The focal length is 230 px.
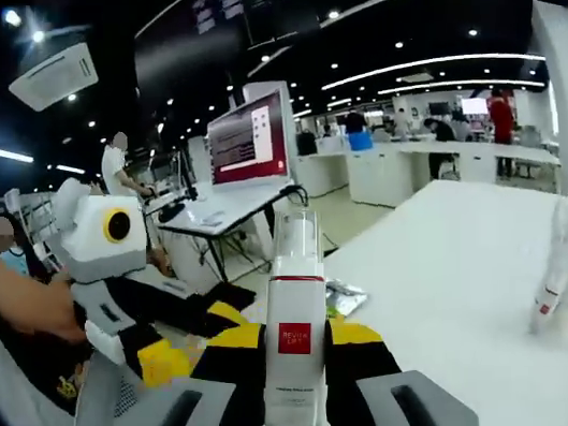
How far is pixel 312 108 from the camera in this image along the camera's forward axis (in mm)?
4774

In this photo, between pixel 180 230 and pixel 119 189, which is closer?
pixel 180 230

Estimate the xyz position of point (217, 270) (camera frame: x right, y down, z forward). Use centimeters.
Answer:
(-54.4, 46.5, 175.1)

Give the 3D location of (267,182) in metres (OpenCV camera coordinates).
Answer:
(-0.042, -0.078, 0.584)

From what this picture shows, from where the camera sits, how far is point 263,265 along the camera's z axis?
2078 millimetres

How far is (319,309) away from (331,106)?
553.8cm

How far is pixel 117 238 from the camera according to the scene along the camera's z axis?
136mm

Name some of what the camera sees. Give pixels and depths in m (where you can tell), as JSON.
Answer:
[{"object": "white tube", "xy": [556, 254]}, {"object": "red-collared bottle", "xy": [552, 283]}, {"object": "packet", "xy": [344, 293], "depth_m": 0.397}, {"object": "white table", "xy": [454, 293], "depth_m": 0.298}, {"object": "white pump bottle", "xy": [295, 293], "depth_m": 0.103}]

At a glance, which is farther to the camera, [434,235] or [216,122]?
[216,122]

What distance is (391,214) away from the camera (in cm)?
70.3

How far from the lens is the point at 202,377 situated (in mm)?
59

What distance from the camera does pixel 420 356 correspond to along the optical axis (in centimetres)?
21.9

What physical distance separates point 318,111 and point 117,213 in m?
5.31

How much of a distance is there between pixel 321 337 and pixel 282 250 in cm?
4.8

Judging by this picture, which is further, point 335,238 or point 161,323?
point 335,238

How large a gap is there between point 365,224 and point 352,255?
2.05m

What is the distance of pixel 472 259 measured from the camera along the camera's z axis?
0.36 metres

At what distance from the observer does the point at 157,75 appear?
1.804 feet
